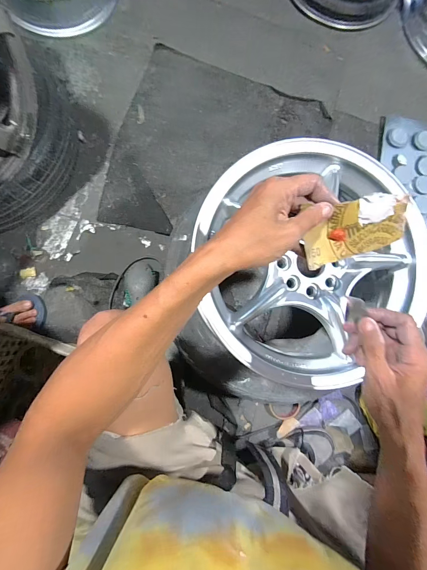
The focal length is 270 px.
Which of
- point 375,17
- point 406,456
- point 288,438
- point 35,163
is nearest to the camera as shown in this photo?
point 406,456

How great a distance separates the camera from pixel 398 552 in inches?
11.73

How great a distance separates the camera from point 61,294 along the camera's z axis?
72.5cm

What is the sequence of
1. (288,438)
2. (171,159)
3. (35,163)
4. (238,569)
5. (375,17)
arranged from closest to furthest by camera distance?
(238,569)
(35,163)
(288,438)
(171,159)
(375,17)

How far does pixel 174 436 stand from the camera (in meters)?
0.399

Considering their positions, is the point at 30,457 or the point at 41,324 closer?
the point at 30,457

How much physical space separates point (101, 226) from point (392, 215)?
27.34 inches

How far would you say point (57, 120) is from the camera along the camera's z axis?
642 mm

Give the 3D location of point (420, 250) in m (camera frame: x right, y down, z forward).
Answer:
(0.359, -0.059, 0.474)

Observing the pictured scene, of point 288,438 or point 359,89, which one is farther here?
point 359,89

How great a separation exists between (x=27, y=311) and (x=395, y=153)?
1133mm

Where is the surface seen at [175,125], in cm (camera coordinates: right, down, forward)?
(-11.4, -47.5, 81.6)

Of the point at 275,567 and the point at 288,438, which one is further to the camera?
the point at 288,438

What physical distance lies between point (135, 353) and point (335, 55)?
109.5 centimetres

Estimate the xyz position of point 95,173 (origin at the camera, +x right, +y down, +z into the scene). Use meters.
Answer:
(-0.334, -0.315, 0.774)

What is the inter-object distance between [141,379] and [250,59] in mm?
1005

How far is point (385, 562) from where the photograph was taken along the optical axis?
309 millimetres

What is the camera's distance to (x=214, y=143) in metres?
0.818

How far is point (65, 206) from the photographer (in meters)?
0.764

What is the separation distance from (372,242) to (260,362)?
230mm

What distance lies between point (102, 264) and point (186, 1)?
0.870m

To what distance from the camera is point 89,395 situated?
0.252 m

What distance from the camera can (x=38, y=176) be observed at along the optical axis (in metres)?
0.639
